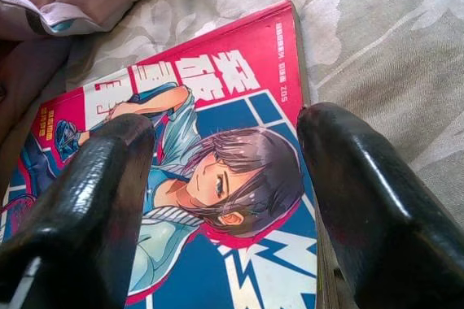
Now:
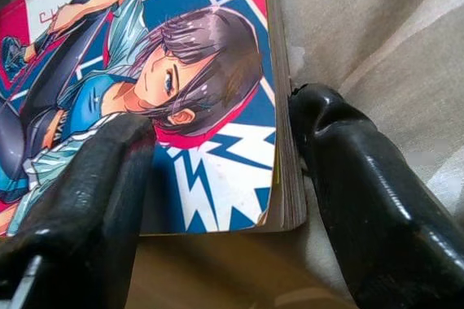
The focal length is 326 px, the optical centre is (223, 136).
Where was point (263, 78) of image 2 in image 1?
[304, 195]
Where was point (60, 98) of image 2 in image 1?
hidden
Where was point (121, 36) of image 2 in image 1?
[175, 138]
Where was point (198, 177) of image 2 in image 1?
[247, 276]
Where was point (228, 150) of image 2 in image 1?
[275, 254]
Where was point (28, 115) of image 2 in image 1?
hidden
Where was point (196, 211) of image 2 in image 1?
[247, 308]
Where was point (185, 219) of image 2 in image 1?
out of view
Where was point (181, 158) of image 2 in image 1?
[231, 256]
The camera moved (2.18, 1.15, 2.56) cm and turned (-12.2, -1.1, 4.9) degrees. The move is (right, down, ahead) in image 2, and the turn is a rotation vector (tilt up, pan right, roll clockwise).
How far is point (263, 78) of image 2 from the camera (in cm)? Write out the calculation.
Same point in image 1: (304, 195)
Lens distortion: small
Without the rotation = (304, 195) rotated by (12.2, 1.1, -4.9) degrees = (311, 118)
Parallax in x = 311 - 263 = 48 px
Pixels from centre = 311 - 223 = 88 px
Depth = (focal length × move right - pixels from centre × move ahead) / parallax = (326 × 2.18 - 88 × 2.56) / 48 = (710.68 - 225.28) / 48 = 485.4 / 48 = 10.1 cm
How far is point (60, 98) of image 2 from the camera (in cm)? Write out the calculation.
Same point in image 1: hidden, so can't triangulate
Depth by eye ≈ 15.3 cm
